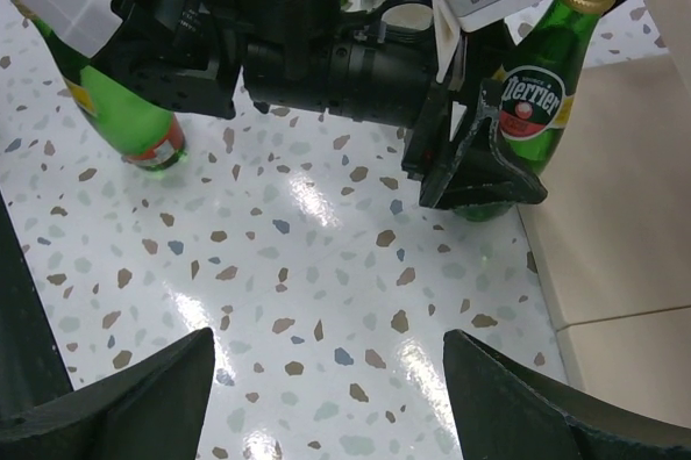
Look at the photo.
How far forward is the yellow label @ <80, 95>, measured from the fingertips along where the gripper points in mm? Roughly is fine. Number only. 266
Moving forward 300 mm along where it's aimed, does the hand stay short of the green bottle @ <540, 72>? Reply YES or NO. NO
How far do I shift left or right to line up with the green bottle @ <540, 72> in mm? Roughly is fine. 118 to the right
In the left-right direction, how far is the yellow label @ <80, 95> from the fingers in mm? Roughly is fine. 200 to the left
